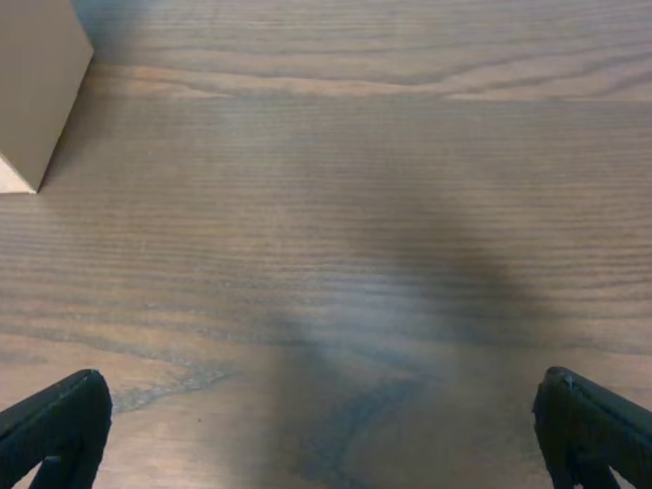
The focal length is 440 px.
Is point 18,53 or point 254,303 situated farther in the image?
point 18,53

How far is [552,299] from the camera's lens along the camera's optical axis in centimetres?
20.8

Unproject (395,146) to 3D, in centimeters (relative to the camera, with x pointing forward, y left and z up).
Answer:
(26.2, -4.1, 5.8)

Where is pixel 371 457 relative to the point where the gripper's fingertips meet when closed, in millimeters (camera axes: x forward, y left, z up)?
(79, -20, -49)

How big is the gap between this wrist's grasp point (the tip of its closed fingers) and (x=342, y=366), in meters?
0.10

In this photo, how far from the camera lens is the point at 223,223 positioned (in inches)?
9.21

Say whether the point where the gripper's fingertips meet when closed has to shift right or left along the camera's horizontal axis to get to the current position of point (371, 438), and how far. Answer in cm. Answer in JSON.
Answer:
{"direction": "right", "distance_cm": 2.0}

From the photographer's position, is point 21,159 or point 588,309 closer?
point 588,309

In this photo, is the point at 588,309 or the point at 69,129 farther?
the point at 69,129

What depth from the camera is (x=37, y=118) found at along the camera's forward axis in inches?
9.74

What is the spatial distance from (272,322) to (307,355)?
2.3 centimetres

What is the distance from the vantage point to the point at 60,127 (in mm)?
270

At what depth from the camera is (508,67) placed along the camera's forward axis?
0.30m

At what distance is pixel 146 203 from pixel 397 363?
0.16 meters

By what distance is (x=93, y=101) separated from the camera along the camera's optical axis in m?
0.29

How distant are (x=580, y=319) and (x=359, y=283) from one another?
0.10 metres

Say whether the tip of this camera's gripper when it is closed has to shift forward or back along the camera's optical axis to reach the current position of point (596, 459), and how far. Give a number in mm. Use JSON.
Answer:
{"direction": "back", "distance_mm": 18}

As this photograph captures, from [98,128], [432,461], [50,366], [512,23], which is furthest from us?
[512,23]

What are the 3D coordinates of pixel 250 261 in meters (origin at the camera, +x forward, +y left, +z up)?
(0.221, 0.038, -0.009)

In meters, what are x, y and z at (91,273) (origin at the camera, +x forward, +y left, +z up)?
(0.218, 0.118, -0.015)

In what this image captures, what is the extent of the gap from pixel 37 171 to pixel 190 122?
9.2 cm

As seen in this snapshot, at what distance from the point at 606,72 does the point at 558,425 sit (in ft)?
0.96

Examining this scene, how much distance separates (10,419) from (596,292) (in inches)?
8.97

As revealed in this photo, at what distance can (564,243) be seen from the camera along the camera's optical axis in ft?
0.74

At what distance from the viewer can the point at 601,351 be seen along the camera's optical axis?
0.20m

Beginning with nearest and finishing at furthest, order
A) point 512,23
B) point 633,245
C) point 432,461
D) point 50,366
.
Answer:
point 432,461
point 50,366
point 633,245
point 512,23

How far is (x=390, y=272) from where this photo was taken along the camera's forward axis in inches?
8.56
